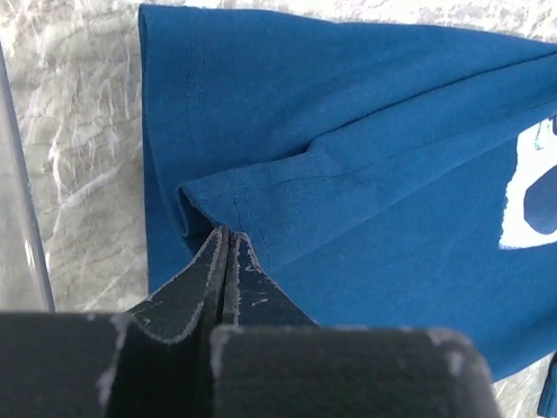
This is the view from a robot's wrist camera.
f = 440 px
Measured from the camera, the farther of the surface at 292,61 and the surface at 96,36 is the surface at 292,61.
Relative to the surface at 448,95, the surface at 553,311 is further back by 0.13 m.
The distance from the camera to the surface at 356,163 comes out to 0.24 m.
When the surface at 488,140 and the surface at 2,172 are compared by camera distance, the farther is the surface at 488,140.
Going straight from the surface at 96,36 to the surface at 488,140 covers 0.24 m.
